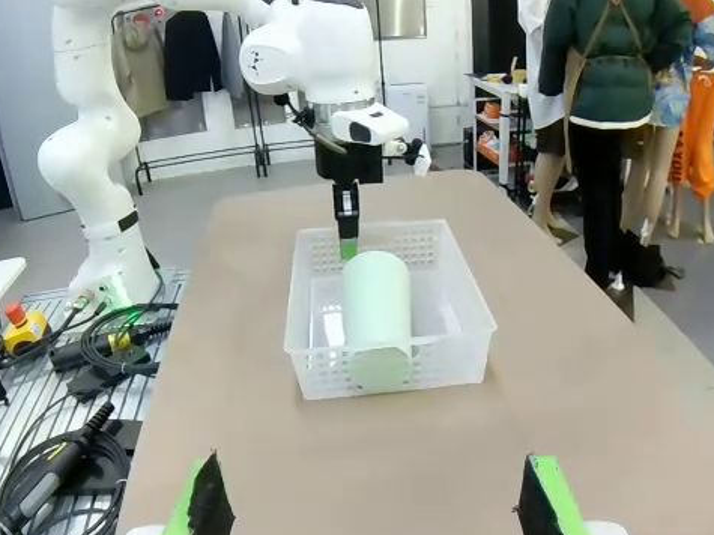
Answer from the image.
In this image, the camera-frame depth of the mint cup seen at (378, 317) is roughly 22.4 inches.
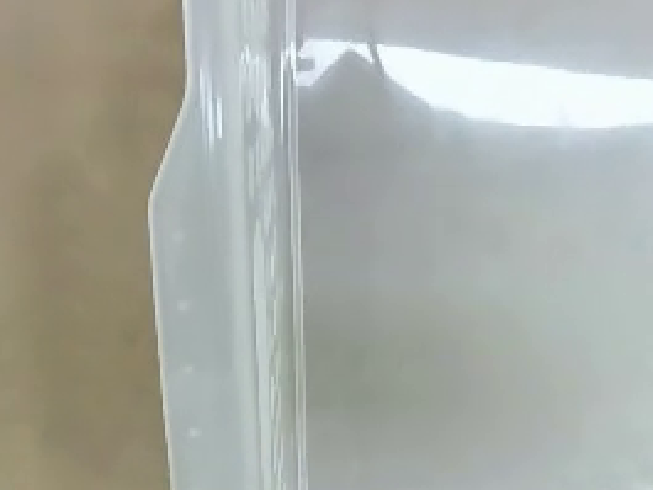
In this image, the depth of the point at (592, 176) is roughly 8.3 inches.
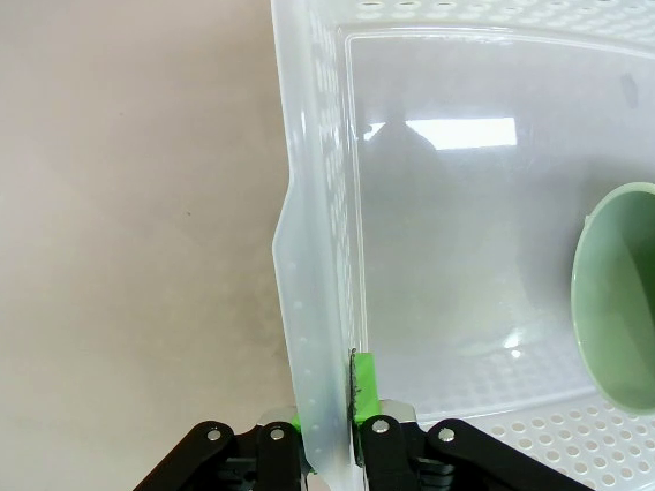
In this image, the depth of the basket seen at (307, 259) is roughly 3.6 inches.
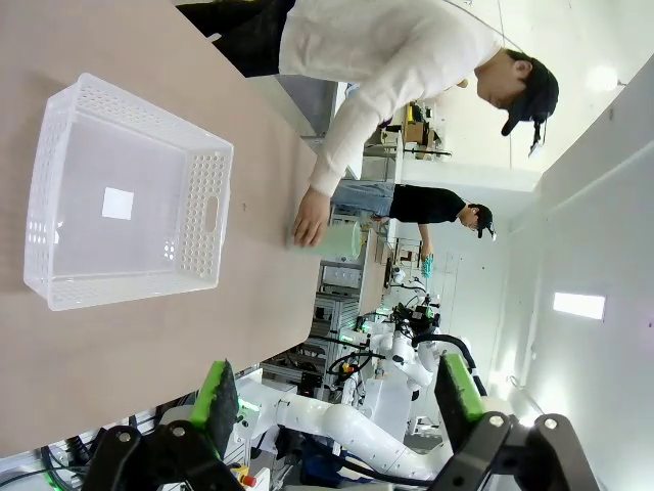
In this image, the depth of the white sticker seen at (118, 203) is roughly 18.1 inches.
